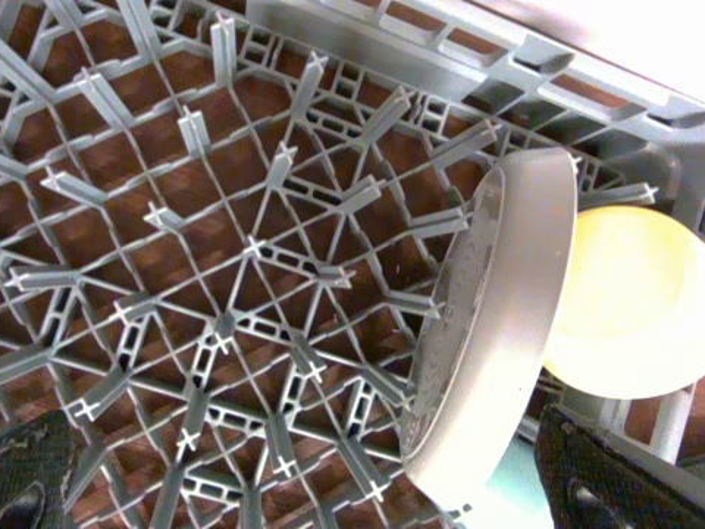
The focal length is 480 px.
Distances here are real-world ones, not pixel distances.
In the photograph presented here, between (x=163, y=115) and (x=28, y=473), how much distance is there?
0.950 feet

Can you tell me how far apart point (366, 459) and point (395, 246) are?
0.500ft

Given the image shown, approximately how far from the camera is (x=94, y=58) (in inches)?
12.16

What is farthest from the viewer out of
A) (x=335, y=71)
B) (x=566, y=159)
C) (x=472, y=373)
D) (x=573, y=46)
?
(x=573, y=46)

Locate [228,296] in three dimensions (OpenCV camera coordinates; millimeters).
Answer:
(-86, 22, 324)

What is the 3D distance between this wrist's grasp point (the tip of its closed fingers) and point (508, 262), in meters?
0.11

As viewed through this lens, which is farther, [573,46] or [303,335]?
[573,46]

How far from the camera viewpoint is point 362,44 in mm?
312

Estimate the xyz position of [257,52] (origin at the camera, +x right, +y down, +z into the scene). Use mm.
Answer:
(-67, -149, 329)

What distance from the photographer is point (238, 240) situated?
329 millimetres

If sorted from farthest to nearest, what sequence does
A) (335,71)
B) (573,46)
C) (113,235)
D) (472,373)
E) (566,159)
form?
(573,46) → (335,71) → (113,235) → (566,159) → (472,373)

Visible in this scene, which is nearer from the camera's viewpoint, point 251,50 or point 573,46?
point 251,50

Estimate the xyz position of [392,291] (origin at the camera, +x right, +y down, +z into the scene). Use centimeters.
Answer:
(2.7, 1.9, 33.4)

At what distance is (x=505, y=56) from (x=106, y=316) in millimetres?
301

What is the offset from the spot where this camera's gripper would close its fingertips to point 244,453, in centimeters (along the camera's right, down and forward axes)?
(-6.5, 9.7, 23.0)

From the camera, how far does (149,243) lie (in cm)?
31.7

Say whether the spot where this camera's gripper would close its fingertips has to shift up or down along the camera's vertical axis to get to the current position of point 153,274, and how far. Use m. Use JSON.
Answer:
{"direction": "up", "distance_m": 0.027}

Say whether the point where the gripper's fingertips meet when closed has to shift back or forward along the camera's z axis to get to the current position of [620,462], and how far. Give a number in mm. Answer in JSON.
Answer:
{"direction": "back", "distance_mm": 20}

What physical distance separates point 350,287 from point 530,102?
0.18 metres

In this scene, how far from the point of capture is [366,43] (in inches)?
12.25

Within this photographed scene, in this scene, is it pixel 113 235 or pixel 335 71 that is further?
pixel 335 71

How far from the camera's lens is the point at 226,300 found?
0.32 m

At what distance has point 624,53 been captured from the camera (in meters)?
0.40

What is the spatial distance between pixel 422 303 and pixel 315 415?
117mm

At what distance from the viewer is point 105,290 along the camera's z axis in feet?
1.01

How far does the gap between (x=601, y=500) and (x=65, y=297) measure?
317mm

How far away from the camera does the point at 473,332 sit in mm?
181
